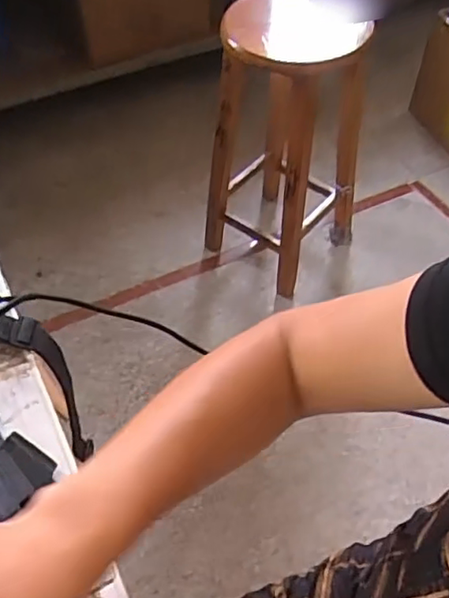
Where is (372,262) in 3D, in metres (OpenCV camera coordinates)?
(0.404, -0.100, 1.663)

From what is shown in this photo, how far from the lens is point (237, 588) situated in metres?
1.12

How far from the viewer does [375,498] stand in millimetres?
1198

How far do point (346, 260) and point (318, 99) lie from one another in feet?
1.74

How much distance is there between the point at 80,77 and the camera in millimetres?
1948

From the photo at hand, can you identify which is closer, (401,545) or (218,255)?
(401,545)

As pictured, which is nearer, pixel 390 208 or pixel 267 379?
pixel 267 379

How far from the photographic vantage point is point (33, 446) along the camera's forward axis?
0.46m

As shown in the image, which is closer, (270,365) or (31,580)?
(31,580)

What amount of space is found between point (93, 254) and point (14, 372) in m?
1.15

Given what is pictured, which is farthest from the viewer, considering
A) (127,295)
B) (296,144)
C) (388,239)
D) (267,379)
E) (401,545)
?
(388,239)

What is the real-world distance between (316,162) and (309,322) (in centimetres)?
134.2

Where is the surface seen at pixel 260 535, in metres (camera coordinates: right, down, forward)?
(0.070, 0.456, 1.153)

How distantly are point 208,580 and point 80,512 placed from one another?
902 mm

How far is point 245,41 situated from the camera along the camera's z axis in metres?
1.18

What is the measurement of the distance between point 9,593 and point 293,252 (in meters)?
1.30

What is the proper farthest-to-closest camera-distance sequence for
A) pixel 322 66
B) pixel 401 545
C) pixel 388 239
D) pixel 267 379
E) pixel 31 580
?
pixel 388 239 > pixel 322 66 > pixel 401 545 > pixel 267 379 > pixel 31 580

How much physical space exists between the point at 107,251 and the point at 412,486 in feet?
3.16

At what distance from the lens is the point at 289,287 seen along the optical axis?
1.57 m

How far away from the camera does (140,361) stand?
4.660 feet

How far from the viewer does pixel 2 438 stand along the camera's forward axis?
18.35 inches

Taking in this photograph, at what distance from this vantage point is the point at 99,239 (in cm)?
164.5

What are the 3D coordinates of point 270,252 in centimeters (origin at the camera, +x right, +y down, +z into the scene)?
(11.4, -11.7, 151.7)
